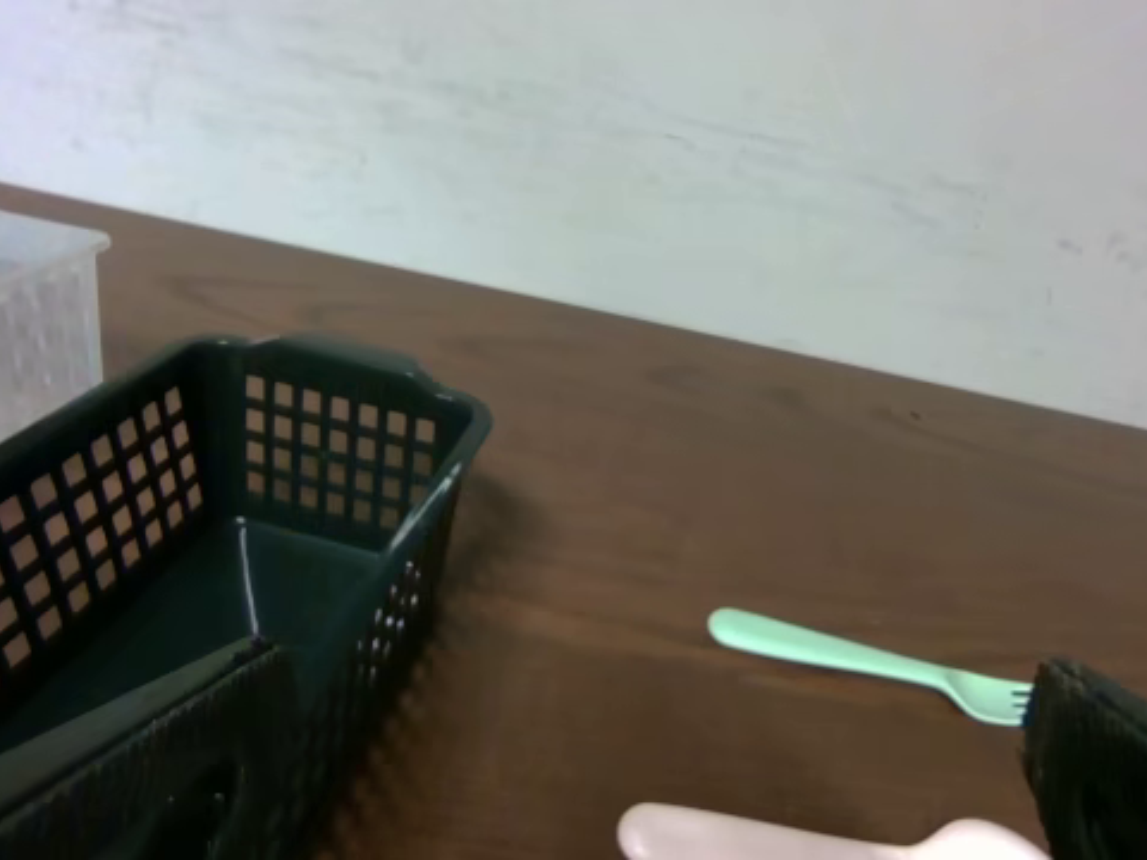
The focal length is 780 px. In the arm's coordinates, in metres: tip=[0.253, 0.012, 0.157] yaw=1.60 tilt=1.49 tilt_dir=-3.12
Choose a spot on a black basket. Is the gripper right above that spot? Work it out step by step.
Black basket: pixel (209, 517)
Spot straight below the gripper: below the image
Gap right in the image ≈ -0.173 m
Gap up in the image ≈ 0.202 m
Image right, in the arm's axes = (cos(yaw), sin(yaw)) = (cos(1.60), sin(1.60)) = (-0.029, 1.000)
Image up, in the arm's axes = (-sin(yaw), cos(yaw)) = (-1.000, -0.029)
Move = gap right * image right + gap up * image up = -0.173 * (-0.029, 1.000) + 0.202 * (-1.000, -0.029) = (-0.197, -0.179) m
Target = tip + move = (0.253, 0.012) + (-0.197, -0.179) = (0.056, -0.167) m
Distance to move = sqrt((-0.197)^2 + (-0.179)^2) = 0.266 m
Lined up (within 0.02 m)? 0.266 >= 0.02, so no
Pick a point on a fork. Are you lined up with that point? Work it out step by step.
Fork: pixel (988, 696)
Spot straight below the gripper: below the image
Gap right in the image ≈ 0.171 m
Gap up in the image ≈ 0.176 m
Image right, in the arm's axes = (cos(yaw), sin(yaw)) = (cos(1.60), sin(1.60)) = (-0.029, 1.000)
Image up, in the arm's axes = (-sin(yaw), cos(yaw)) = (-1.000, -0.029)
Move = gap right * image right + gap up * image up = 0.171 * (-0.029, 1.000) + 0.176 * (-1.000, -0.029) = (-0.181, 0.166) m
Target = tip + move = (0.253, 0.012) + (-0.181, 0.166) = (0.072, 0.178) m
Distance to move = sqrt((-0.181)^2 + 0.166^2) = 0.246 m
Lined up (within 0.02 m)? 0.246 >= 0.02, so no
